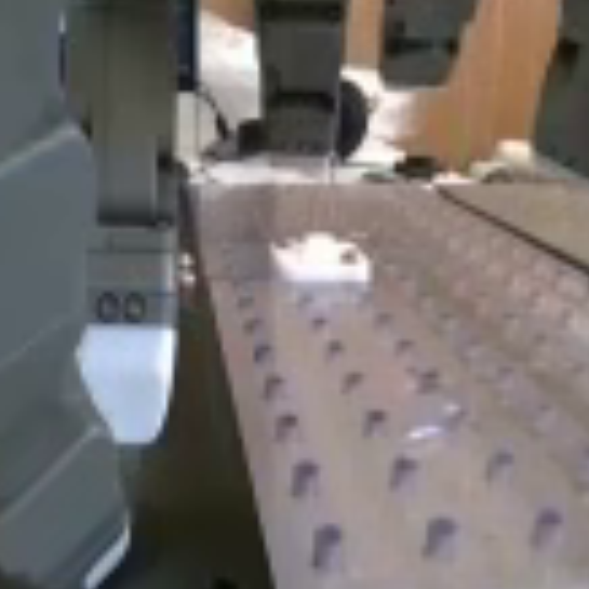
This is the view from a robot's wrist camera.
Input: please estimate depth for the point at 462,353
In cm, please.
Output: 25.3 cm
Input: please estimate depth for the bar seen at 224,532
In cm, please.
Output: 14.1 cm
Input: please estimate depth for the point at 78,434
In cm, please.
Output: 9.0 cm
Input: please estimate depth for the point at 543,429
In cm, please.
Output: 20.3 cm
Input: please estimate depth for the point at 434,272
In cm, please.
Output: 34.1 cm
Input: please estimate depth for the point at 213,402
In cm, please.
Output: 19.1 cm
